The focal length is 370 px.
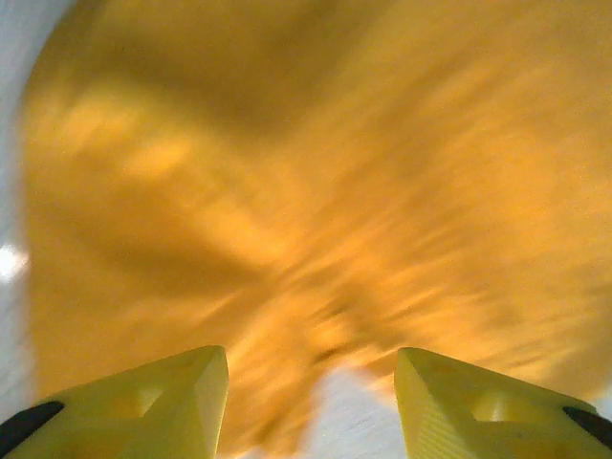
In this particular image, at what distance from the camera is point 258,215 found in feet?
0.61

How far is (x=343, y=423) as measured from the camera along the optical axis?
10.68 inches

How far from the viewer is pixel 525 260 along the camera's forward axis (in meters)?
0.30

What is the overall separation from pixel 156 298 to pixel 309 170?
0.10 metres

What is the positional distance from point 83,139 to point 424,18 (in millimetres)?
175

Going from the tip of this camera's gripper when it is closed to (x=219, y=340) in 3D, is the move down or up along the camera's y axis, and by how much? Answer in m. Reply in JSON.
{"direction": "down", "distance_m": 0.027}

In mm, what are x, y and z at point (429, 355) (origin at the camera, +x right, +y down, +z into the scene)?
(28, 29, 85)

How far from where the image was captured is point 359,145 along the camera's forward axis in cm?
19.8

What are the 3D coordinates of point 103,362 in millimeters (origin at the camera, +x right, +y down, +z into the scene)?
(-97, 64, 177)

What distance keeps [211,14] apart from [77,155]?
79 mm

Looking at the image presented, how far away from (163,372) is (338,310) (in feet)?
0.54

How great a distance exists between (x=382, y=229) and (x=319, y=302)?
5.8 centimetres

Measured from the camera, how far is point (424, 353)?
85mm

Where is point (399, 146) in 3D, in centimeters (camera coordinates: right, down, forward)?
(5.3, -4.7, 21.1)

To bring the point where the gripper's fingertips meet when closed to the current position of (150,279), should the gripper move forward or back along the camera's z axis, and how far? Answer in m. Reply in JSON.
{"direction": "forward", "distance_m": 0.081}

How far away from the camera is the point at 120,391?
0.07 meters

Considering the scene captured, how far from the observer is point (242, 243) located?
18.7cm

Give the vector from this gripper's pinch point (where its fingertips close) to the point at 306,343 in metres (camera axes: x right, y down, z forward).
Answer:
(-0.001, 0.035, 0.132)

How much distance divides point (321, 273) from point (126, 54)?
0.14 metres

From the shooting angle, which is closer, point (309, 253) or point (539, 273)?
point (309, 253)

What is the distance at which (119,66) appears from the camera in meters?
0.14

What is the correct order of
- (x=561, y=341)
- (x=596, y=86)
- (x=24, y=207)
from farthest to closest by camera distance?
(x=561, y=341) > (x=596, y=86) > (x=24, y=207)

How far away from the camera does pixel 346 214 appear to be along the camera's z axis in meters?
0.21

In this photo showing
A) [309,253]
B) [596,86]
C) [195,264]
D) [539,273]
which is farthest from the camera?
[539,273]

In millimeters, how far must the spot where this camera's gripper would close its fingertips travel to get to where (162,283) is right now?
110

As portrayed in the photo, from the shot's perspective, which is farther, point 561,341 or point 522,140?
point 561,341

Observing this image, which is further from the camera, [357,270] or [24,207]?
[357,270]
